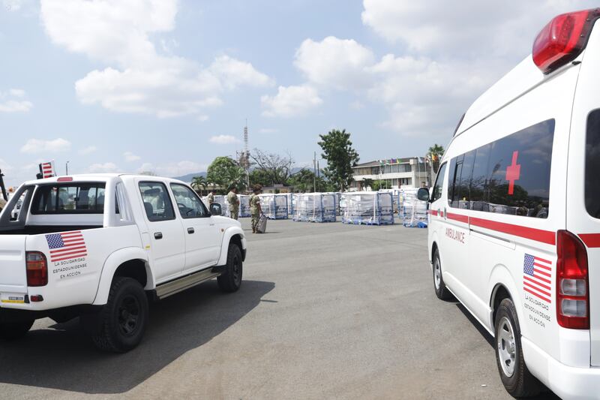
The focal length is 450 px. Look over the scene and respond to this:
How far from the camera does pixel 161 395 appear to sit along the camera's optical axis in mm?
3873

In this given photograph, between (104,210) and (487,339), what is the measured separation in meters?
4.57

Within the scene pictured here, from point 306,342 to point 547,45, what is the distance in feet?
12.3

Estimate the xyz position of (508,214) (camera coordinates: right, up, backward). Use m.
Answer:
(1.71, -0.12, -3.66)

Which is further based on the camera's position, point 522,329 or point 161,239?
point 161,239

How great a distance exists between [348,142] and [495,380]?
45.8 meters

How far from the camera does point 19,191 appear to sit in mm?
5703

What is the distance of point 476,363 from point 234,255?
440cm

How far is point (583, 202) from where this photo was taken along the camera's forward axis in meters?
2.71

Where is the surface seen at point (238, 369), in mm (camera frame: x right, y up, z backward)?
(-612, -1677, -4410)

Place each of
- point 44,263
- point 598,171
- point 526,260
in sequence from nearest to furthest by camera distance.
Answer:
point 598,171
point 526,260
point 44,263

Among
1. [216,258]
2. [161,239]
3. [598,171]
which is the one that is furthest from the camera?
[216,258]

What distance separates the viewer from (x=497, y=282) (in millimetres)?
3848

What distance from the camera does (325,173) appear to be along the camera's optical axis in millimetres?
49812

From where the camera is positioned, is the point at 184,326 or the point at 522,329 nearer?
the point at 522,329

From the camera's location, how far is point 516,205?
138 inches

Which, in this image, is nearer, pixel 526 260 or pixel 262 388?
pixel 526 260

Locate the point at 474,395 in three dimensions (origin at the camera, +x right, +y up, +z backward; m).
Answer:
(1.46, -1.63, -3.72)

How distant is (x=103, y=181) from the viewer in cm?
541

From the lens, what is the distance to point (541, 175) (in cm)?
312

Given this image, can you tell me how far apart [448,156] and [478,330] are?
2.41 meters

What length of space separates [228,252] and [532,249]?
17.3 ft

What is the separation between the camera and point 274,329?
5.63 meters
